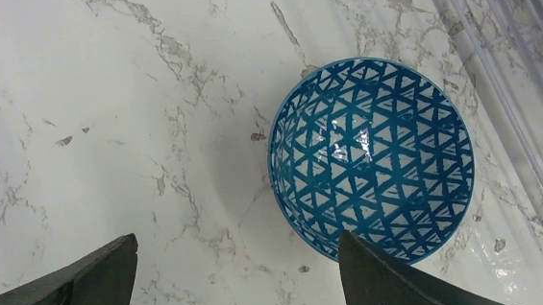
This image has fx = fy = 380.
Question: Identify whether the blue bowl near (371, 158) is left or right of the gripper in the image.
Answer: right

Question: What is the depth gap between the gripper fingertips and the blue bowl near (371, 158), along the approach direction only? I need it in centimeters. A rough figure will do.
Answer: 10

